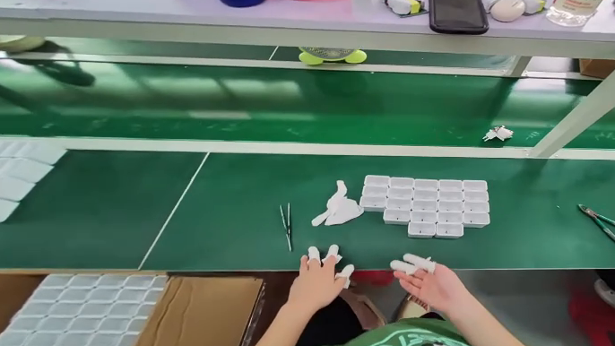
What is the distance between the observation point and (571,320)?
961mm

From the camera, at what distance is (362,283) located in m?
1.186

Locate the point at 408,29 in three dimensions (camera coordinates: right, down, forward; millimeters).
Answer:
(129, -268, 349)

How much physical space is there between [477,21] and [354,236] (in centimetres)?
60.4

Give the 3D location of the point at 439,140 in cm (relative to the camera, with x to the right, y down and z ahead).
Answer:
(34.6, -11.3, 70.7)

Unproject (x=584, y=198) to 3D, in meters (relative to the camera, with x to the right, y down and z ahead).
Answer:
(0.654, 0.104, 0.517)

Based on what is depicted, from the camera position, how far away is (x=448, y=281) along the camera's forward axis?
1.537 ft

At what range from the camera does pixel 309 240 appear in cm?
69.5

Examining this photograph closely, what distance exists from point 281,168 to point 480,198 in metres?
0.502

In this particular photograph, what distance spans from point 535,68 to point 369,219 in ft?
3.232

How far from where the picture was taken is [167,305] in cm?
79.0

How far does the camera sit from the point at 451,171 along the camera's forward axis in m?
0.673

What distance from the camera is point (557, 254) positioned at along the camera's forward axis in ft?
1.673

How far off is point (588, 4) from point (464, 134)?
513 millimetres

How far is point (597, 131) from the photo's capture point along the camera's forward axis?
1.977 ft

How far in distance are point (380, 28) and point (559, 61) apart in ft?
3.461

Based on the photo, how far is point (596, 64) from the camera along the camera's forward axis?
643mm
